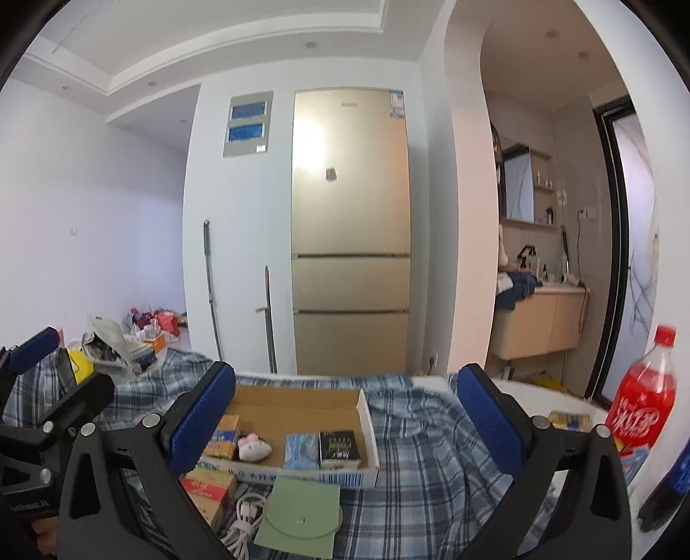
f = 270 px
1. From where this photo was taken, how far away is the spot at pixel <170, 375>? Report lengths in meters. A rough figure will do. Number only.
0.42
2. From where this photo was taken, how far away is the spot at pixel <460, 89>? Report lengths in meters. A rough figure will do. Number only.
1.05
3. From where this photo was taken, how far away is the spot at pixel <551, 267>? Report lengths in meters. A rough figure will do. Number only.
1.58
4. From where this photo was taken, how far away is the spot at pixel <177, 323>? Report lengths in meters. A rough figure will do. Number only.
2.73
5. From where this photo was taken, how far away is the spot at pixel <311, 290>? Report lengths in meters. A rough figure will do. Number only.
1.15
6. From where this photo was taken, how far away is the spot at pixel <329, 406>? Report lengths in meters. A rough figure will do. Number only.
0.41
